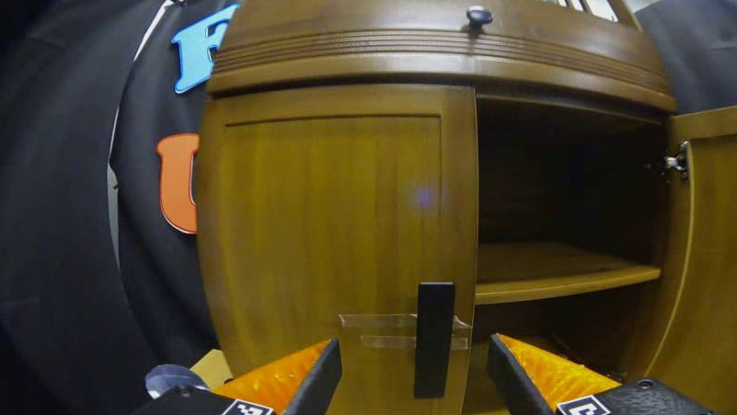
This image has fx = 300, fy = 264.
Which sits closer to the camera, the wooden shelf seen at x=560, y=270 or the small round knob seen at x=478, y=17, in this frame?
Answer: The small round knob.
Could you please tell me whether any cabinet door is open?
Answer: Yes, the right one.
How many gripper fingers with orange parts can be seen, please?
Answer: Two.
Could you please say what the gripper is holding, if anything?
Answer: It isn't holding anything.
